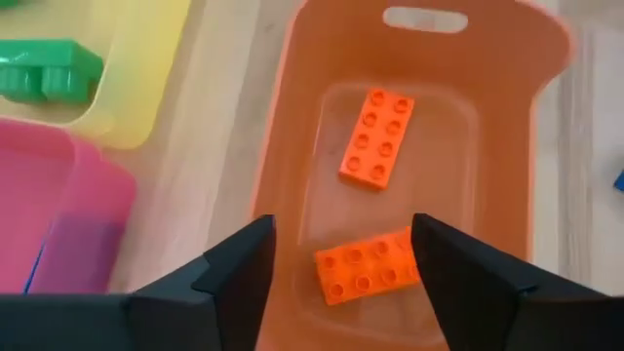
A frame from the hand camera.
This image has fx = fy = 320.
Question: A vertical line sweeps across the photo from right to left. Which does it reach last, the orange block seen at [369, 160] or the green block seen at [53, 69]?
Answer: the green block

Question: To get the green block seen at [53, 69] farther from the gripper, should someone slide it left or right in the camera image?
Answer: left

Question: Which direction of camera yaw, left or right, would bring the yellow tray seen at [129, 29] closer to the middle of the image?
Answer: left

